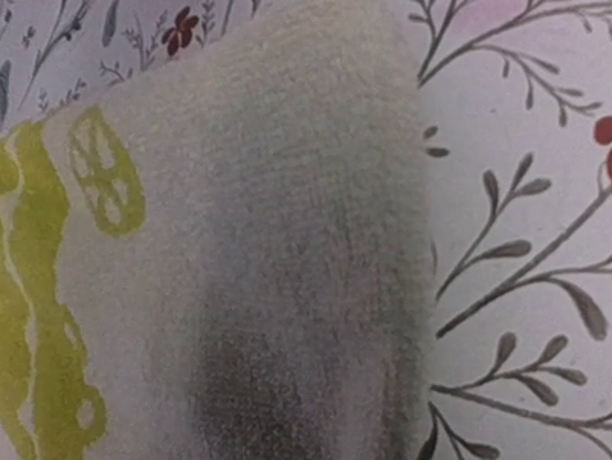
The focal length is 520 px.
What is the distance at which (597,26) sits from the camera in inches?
3.35

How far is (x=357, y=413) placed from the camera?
0.292 feet

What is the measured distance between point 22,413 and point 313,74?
127 millimetres

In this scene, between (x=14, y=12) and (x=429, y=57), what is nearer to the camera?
(x=429, y=57)

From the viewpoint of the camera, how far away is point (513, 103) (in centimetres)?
9.2

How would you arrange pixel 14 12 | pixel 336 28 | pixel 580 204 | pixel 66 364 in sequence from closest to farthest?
pixel 580 204, pixel 336 28, pixel 66 364, pixel 14 12

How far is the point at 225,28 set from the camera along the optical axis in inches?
5.22

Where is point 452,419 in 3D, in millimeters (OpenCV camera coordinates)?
(27, 35, 89)

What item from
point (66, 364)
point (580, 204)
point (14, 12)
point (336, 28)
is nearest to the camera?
point (580, 204)

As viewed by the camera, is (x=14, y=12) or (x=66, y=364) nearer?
(x=66, y=364)

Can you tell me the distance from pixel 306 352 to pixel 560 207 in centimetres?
5.4

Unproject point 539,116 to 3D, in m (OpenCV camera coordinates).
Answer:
(0.043, -0.022, 0.089)

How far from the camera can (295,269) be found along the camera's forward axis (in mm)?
97

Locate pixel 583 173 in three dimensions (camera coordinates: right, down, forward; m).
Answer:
(0.049, -0.011, 0.084)

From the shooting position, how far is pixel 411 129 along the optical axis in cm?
9.6

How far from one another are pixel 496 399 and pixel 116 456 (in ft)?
0.295

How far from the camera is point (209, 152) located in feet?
0.351

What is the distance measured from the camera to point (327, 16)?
0.109m

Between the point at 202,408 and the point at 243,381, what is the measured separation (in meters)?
0.012

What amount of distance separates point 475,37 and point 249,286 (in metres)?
0.068

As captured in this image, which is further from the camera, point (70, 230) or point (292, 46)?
point (70, 230)

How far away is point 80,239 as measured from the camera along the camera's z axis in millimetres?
125

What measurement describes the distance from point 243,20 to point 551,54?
0.257 ft
